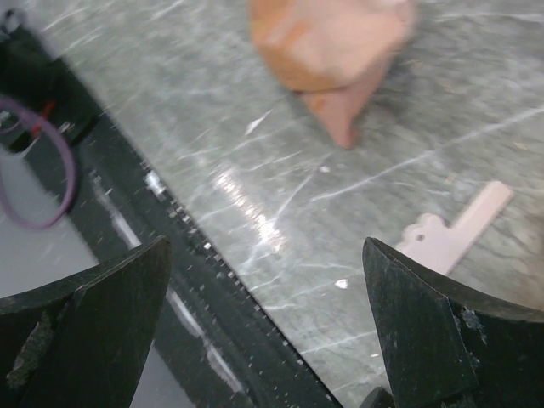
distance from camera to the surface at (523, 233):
266 millimetres
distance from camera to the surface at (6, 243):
423 millimetres
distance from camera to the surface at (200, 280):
341 millimetres
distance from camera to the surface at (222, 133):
354 millimetres
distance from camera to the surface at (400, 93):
305 millimetres
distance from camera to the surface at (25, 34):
442 millimetres
